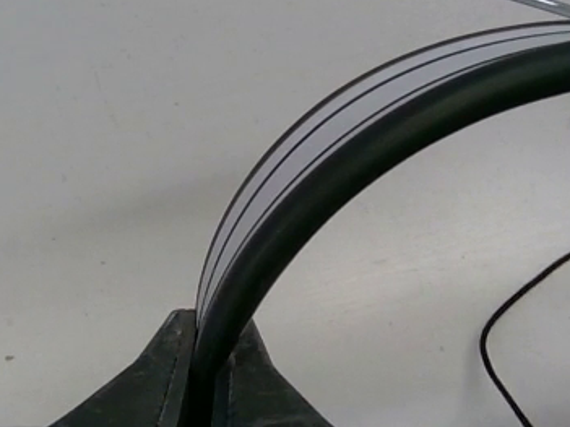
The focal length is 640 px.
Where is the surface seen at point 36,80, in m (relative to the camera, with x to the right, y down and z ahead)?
(-0.219, -0.117, 0.553)

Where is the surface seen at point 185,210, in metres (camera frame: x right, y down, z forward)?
(-0.081, -0.002, 0.516)

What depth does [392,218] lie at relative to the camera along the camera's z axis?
0.51 meters

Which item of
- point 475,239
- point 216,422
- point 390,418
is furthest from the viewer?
point 475,239

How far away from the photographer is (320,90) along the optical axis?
0.54 metres

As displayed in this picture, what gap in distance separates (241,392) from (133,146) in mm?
463

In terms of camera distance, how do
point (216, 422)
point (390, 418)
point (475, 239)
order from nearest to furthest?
point (216, 422) → point (390, 418) → point (475, 239)

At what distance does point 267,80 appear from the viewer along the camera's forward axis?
0.54 metres

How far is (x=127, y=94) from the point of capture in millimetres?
546

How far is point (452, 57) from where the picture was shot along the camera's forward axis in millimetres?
106

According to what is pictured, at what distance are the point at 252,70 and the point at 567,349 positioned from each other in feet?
1.08

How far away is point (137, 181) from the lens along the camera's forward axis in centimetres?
52.4

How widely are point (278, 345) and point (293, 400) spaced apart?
15.69 inches

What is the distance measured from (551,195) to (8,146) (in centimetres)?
44.6

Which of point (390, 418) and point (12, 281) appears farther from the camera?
point (12, 281)

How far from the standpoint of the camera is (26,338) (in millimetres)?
491

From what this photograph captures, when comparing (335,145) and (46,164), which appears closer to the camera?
(335,145)

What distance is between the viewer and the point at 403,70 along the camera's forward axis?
111 millimetres

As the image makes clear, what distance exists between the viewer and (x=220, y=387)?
9.8cm

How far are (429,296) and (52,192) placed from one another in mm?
316

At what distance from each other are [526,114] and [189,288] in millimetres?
302

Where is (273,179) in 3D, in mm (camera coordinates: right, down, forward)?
(-2, -6, 114)

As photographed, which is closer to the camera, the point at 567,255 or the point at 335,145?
the point at 335,145
